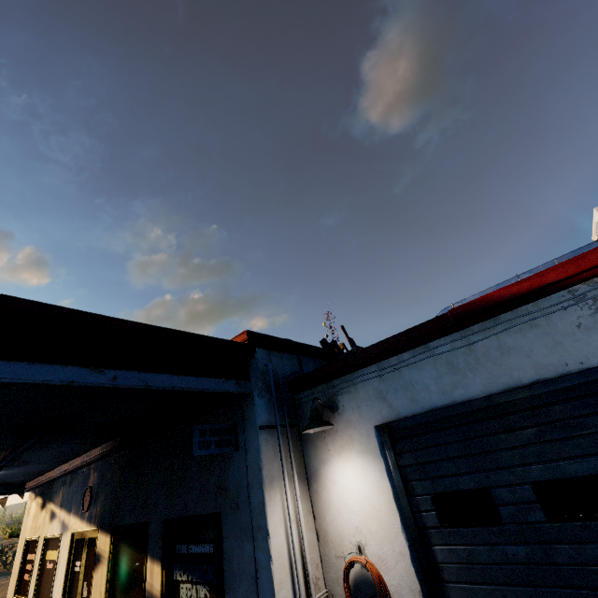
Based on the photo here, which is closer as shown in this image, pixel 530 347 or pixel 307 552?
pixel 530 347

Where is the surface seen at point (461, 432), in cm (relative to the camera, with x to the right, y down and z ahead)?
(196, 161, 362)

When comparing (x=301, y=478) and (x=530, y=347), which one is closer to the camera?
(x=530, y=347)

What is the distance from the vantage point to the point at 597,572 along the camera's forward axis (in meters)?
2.66

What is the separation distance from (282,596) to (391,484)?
1.83m

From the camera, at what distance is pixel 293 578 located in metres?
3.78

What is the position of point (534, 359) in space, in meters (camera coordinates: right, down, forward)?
(2.52, 0.64, 3.20)

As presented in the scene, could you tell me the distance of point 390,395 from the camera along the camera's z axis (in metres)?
4.14

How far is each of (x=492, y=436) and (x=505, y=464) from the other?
0.93ft

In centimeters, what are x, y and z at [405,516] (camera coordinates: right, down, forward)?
(132, 271, 373)

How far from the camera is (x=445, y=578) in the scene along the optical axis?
11.0ft

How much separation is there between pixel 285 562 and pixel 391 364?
2.86 meters

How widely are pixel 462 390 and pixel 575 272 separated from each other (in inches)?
67.0

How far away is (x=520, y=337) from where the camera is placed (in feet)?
10.9

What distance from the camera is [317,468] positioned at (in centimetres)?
459

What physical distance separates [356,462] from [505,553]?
176 cm

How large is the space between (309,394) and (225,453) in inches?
63.3

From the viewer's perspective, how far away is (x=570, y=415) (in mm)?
3031

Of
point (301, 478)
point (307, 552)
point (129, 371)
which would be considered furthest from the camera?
point (301, 478)

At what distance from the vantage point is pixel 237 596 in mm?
3867

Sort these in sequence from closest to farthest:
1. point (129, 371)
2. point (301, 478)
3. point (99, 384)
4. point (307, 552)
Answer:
1. point (99, 384)
2. point (129, 371)
3. point (307, 552)
4. point (301, 478)

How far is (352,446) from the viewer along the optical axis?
4309 millimetres

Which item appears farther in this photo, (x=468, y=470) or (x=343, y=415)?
(x=343, y=415)
